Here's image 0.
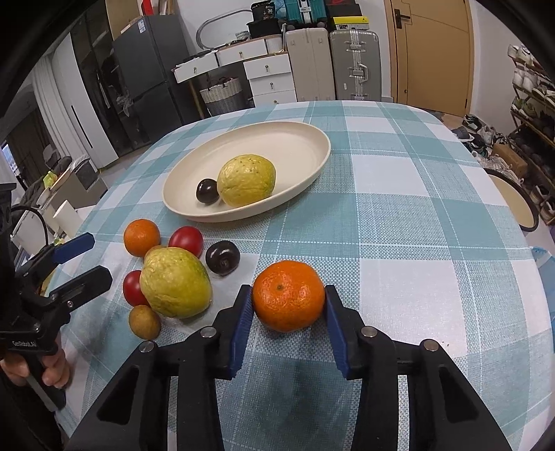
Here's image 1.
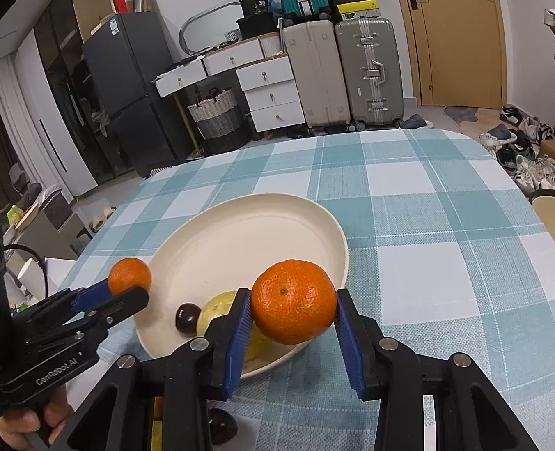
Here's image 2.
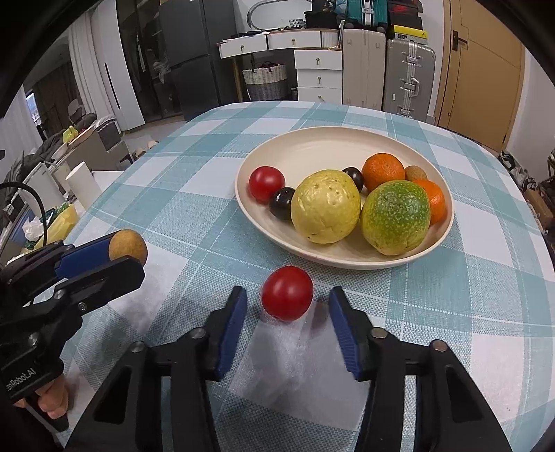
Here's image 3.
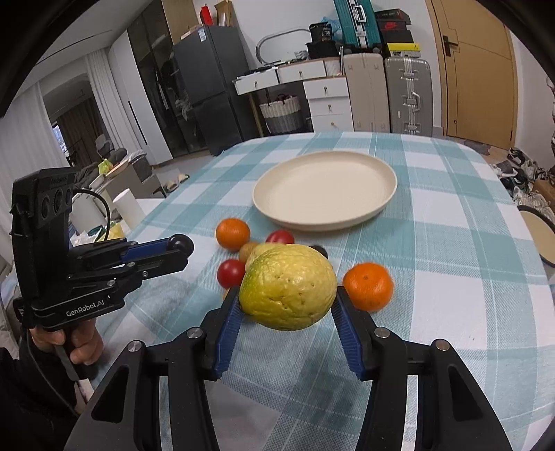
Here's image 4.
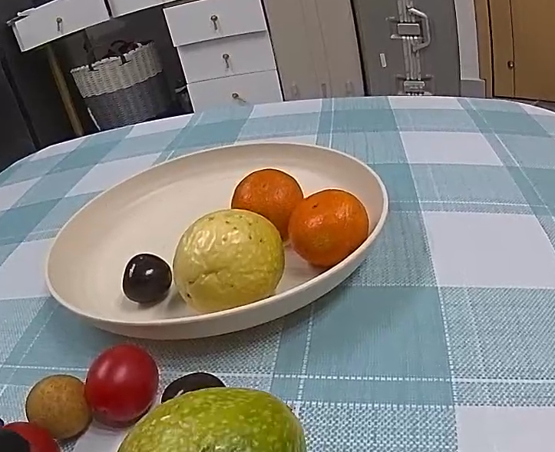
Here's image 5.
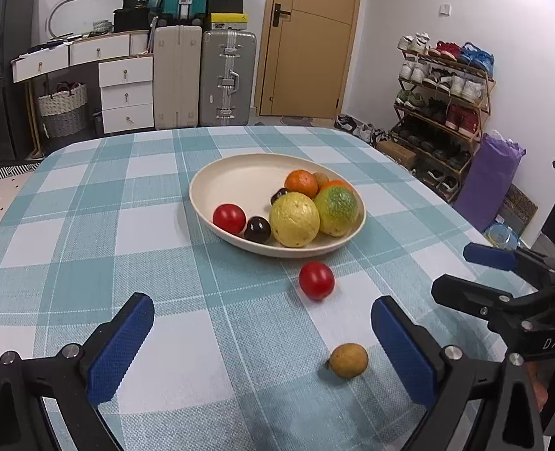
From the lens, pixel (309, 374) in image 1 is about 143 millimeters away.
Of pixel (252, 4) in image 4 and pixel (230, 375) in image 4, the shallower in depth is pixel (230, 375) in image 4.
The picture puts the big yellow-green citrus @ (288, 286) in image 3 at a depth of 93 millimeters.
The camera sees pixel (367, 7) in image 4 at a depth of 1487 millimeters.
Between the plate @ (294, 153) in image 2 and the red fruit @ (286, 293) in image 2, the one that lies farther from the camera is the plate.
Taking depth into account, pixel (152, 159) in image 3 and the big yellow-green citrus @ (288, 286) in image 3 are 3651 millimeters apart.
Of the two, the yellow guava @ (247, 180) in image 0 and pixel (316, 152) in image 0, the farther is pixel (316, 152) in image 0.
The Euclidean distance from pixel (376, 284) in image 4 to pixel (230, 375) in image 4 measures 86 millimeters.
